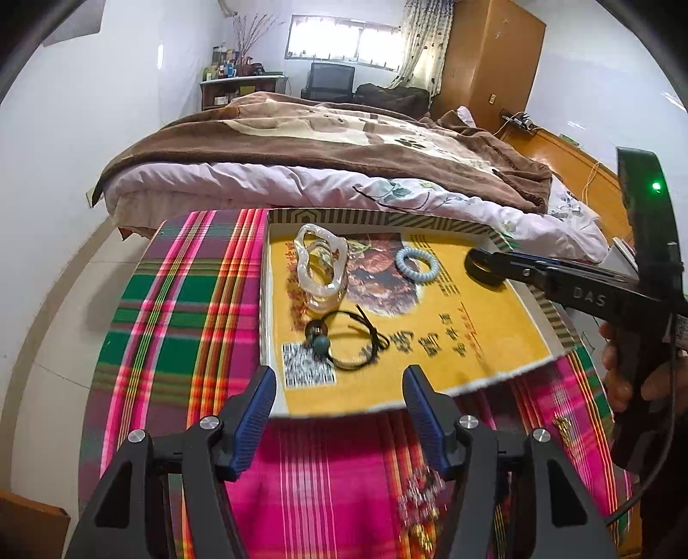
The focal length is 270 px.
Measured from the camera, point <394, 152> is 0.777 m away.
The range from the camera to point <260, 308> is 0.189 m.
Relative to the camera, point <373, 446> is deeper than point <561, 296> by 0.057 m.
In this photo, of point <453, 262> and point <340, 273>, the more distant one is point <453, 262>.
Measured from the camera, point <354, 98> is 1.912 m away.
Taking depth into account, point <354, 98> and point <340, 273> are 2.503 m apart.
